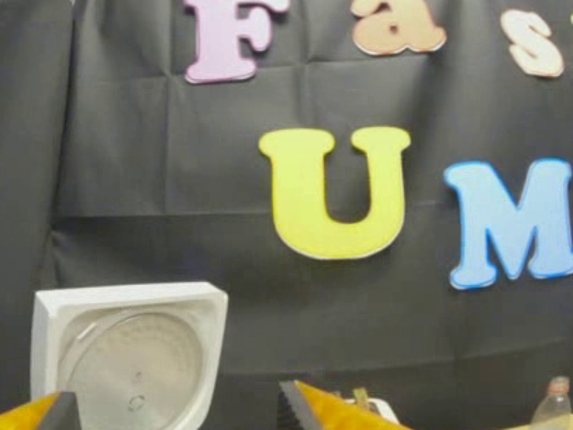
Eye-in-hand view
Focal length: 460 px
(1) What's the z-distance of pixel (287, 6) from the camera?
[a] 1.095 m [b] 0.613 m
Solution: a
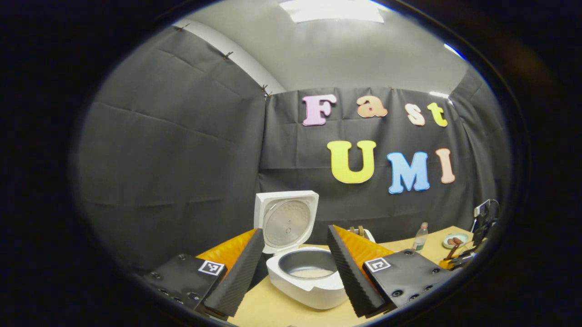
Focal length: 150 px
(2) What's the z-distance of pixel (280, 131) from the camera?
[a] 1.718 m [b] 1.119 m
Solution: b
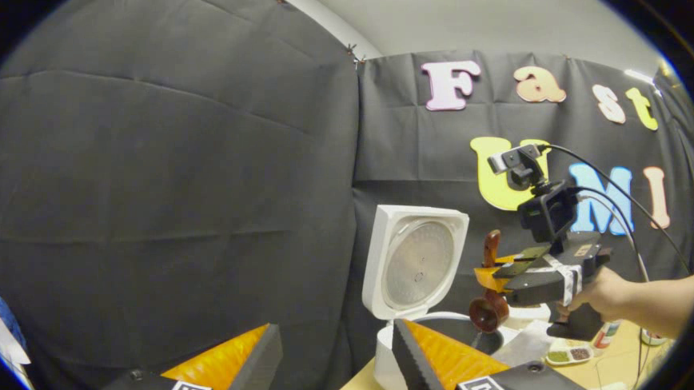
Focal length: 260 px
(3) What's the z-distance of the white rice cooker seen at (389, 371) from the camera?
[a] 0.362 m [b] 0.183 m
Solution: a
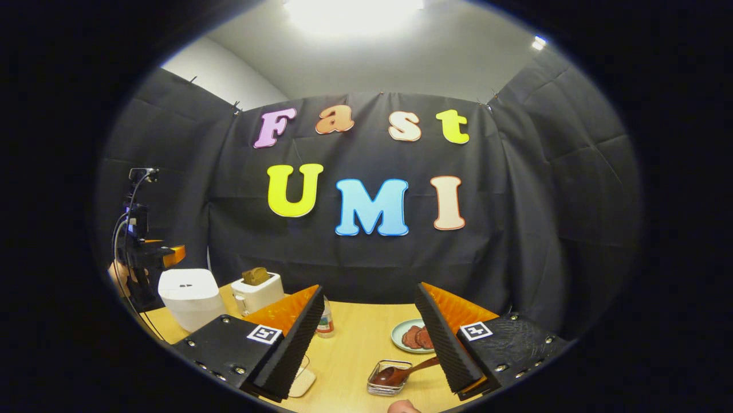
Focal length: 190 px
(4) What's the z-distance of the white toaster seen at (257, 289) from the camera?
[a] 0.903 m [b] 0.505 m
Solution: b
